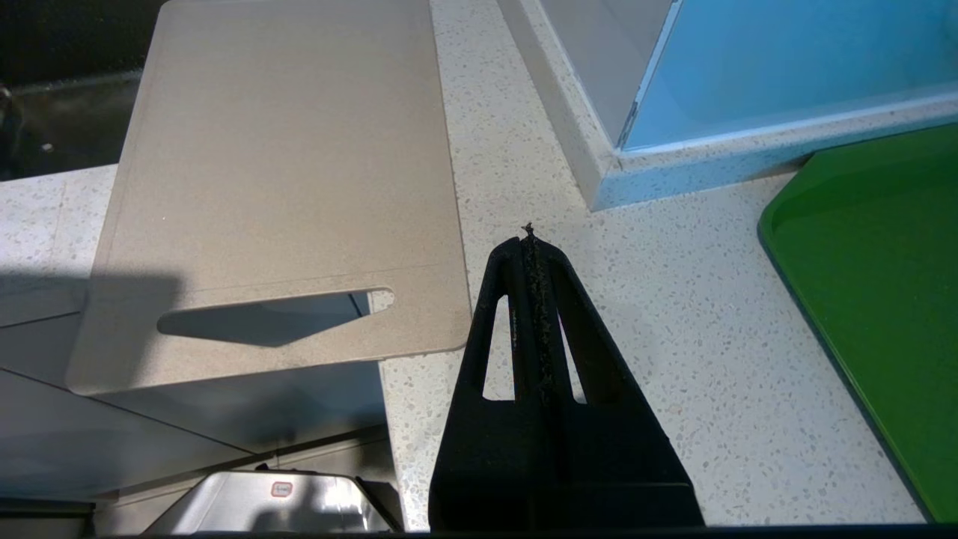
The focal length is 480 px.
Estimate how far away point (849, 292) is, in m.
0.34
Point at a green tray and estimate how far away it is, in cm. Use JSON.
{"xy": [859, 219], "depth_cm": 36.7}
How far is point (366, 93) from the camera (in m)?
0.42
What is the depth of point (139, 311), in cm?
32.0
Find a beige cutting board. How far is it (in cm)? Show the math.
Position in the image: (284, 199)
Edge pixels: (111, 200), (449, 158)
Size in the image = sqrt((449 - 111)^2 + (200 - 158)^2) = 341 px
Real size: about 25.9 cm
Depth = focal length * real size / size in the image = 480 * 25.9 / 341 = 36.5 cm
